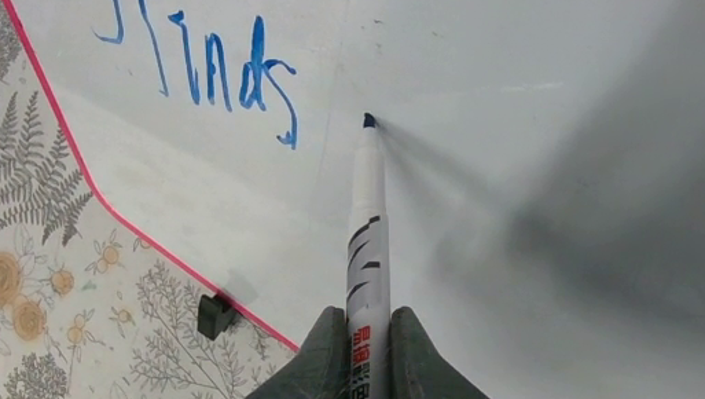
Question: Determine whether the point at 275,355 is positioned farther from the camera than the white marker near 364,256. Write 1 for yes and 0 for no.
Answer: 1

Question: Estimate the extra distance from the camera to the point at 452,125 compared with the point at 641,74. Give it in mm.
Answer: 40

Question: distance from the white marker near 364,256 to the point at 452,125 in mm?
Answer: 45

